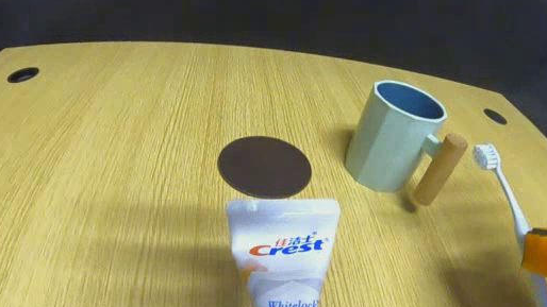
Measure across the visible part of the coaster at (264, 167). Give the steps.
True span ≈ 9.5 cm
Opposite edges: (217, 167), (311, 167)
Apparent span = 311 - 217 = 94 px
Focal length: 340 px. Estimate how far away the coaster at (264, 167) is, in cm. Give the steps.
Distance = focal length · true span / apparent span = 340 · 9.5 / 94 = 34.4 cm
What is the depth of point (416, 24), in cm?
51.1
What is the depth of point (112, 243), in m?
0.24
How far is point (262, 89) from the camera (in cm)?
44.8
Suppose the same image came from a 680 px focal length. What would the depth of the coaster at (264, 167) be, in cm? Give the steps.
Distance = focal length · true span / apparent span = 680 · 9.5 / 94 = 68.7 cm
